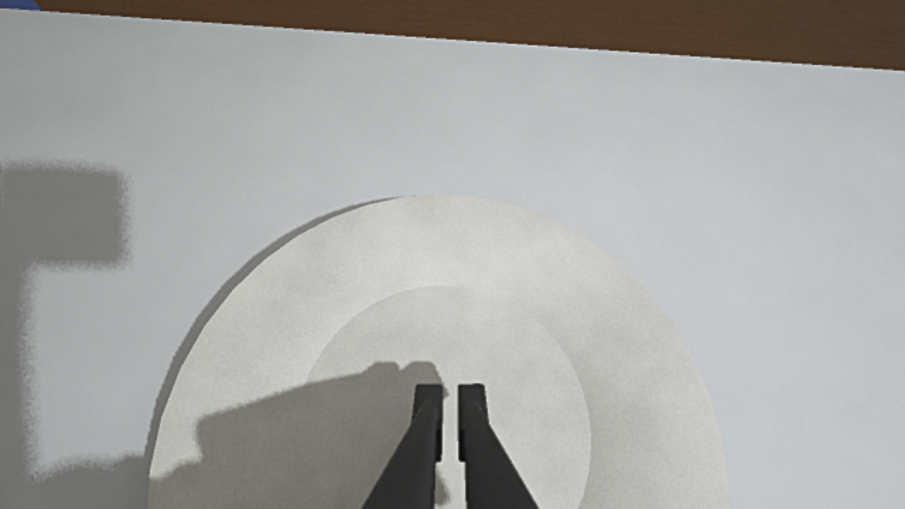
**The spot at pixel <45, 201> on the left side of the tool?
[A] No
[B] Yes**
[B] Yes

**To grab the spot at pixel <156, 144>, do I steer left or right?
[A] left
[B] right**
[A] left

**Are my finger tips less than 6 cm off from the plate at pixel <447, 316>?
[A] Yes
[B] No**
[A] Yes

**The spot at pixel <860, 103> on the left side of the tool?
[A] Yes
[B] No**
[B] No

**Looking at this wrist-camera photo, should the end effector go up or down to be pointed right at the spot at pixel <860, 103>?
[A] up
[B] down**
[A] up

**The spot at pixel <860, 103>: still ahead of the fingertips after they advance 21 cm in the direction they face?
[A] No
[B] Yes**
[A] No

**What is the depth gap between the gripper fingertips and the spot at pixel <45, 201>, along the approach direction only?
[A] 8.7 cm
[B] 26.3 cm
[C] 5.0 cm
[D] 15.1 cm**
[A] 8.7 cm

